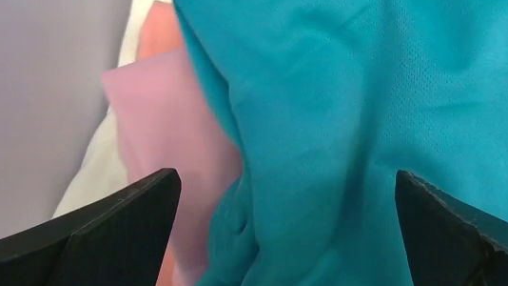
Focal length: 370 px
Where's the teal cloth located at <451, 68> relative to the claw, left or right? right
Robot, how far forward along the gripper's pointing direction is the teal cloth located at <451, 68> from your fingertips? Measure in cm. 4.3 cm
